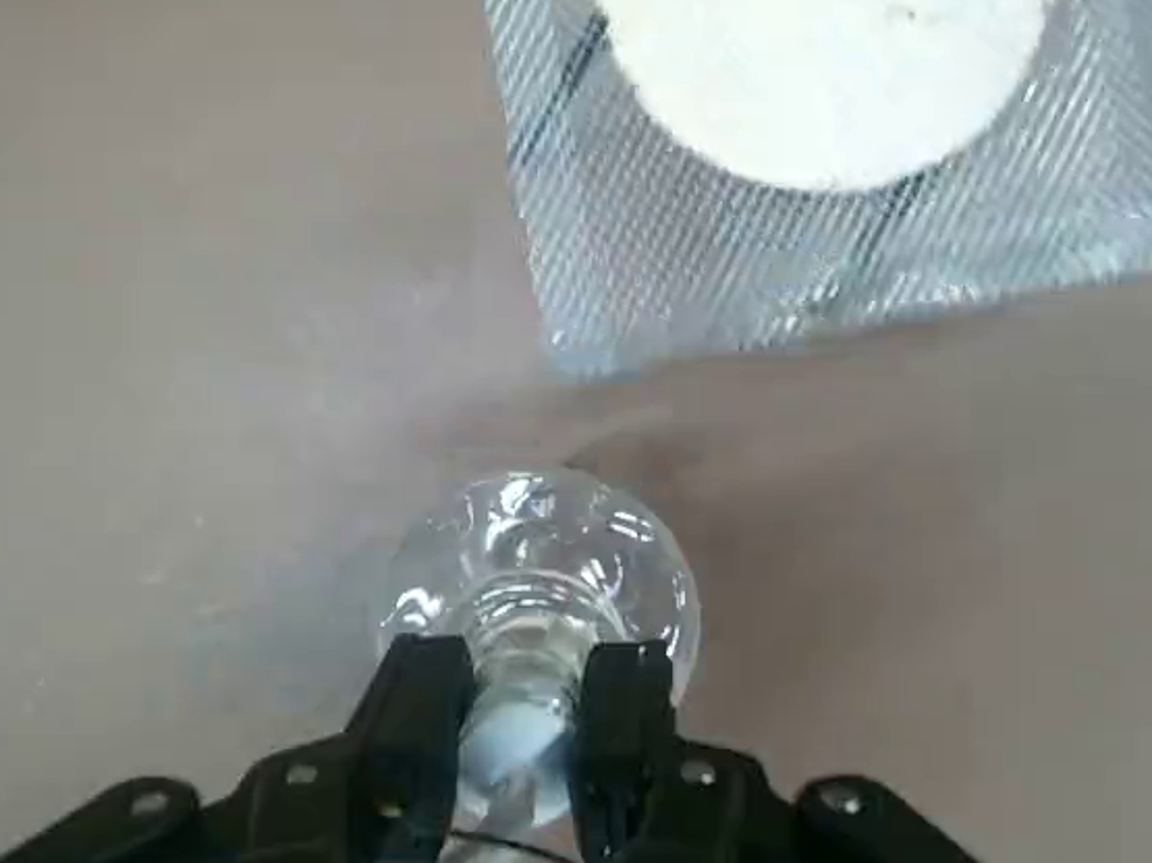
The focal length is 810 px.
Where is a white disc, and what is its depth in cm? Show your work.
Position in the image: (825, 34)
Edges: (613, 56), (1032, 56)
Apparent size = 1032 - 613 = 419 px
Real size ≈ 7.7 cm
Depth = focal length · real size / apparent size = 810 · 7.7 / 419 = 14.9 cm
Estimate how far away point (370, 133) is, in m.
0.274
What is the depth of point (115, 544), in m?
0.280
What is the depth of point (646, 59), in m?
0.147
